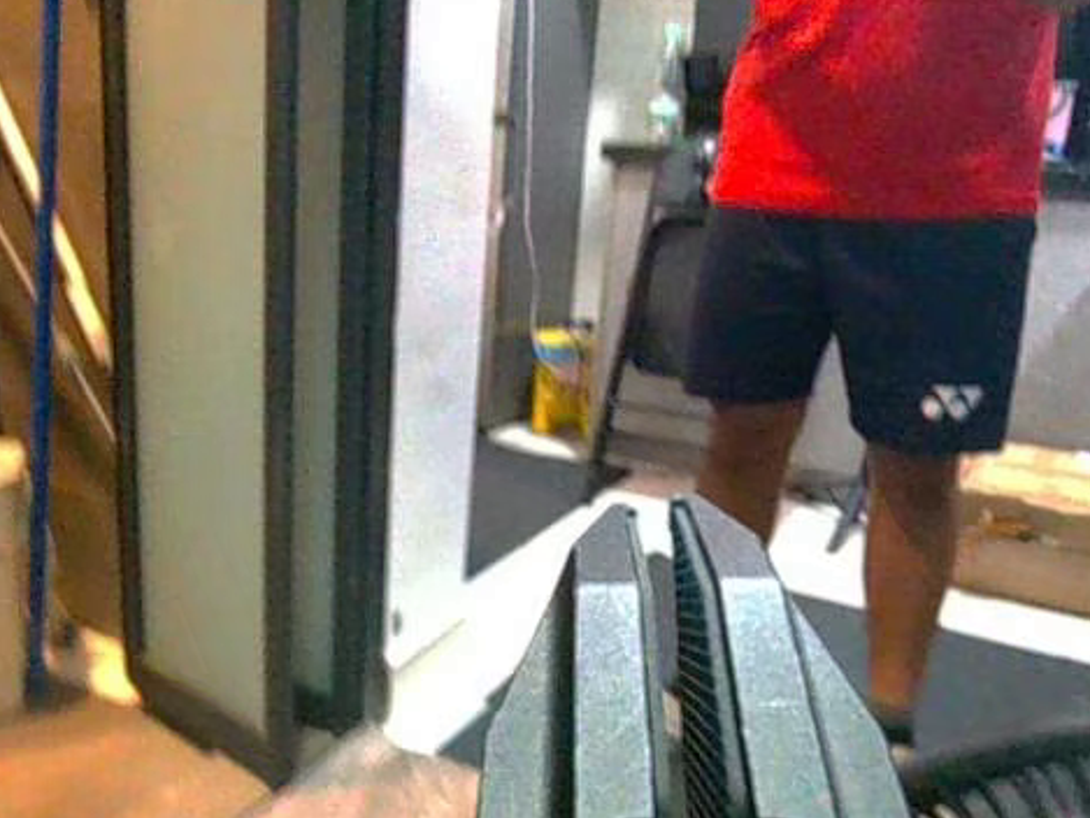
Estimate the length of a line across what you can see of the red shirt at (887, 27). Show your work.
Real span ~ 29.3 cm
Edge pixels: (755, 9), (1054, 51)
Apparent span = sqrt((1054 - 755)**2 + (51 - 9)**2) = 302 px
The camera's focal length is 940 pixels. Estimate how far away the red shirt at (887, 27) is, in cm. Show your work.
Distance = focal length * real span / apparent span = 940 * 29.3 / 302 = 91.2 cm
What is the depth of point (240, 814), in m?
1.012
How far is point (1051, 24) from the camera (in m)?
0.903
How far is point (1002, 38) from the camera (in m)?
0.887
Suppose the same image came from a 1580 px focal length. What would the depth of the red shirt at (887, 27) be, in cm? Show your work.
Distance = focal length * real span / apparent span = 1580 * 29.3 / 302 = 153.3 cm
